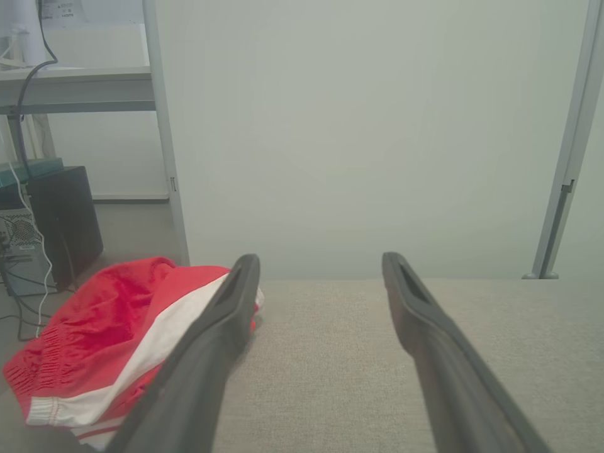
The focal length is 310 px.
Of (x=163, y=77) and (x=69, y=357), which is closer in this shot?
(x=69, y=357)

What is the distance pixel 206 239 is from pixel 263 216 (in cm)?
17.0

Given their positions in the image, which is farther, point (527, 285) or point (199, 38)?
point (199, 38)

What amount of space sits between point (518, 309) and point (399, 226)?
411 millimetres

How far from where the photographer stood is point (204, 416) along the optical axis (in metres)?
0.06

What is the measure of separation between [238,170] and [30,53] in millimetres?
619

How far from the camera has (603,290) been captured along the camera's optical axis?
0.46 metres

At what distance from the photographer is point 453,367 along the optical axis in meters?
0.06

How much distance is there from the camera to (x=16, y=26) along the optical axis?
79.2cm

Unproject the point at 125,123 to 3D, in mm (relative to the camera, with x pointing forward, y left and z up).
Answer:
(2626, 1426, 839)

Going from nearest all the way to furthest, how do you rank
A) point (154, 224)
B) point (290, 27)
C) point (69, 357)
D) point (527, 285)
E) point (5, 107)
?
1. point (69, 357)
2. point (527, 285)
3. point (290, 27)
4. point (5, 107)
5. point (154, 224)

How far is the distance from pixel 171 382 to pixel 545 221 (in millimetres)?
978

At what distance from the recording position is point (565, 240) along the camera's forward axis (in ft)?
2.56

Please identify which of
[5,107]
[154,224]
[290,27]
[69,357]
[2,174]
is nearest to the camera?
[69,357]

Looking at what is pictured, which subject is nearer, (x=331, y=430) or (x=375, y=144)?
(x=331, y=430)

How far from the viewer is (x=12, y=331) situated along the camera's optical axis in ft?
3.60

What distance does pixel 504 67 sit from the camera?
670 millimetres

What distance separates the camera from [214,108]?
0.74 meters

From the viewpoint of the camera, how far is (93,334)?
0.865ft

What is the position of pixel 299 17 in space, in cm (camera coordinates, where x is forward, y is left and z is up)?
(67.4, 0.4, 44.6)

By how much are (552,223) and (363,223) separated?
51.0 cm

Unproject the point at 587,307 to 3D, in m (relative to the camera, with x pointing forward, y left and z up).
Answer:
(0.407, -0.417, -0.118)

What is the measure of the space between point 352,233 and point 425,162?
0.25 m
